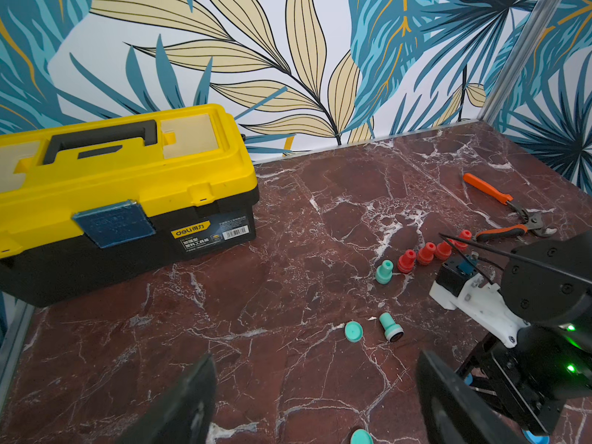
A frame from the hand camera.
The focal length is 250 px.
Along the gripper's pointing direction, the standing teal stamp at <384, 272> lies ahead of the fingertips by 26.6 centimetres.
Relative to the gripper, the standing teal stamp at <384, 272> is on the right.
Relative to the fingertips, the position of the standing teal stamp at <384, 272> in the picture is higher.
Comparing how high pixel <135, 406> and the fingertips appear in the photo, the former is lower.
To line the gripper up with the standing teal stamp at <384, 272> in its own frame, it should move 11.1 centimetres to the right and 16.7 centimetres down.
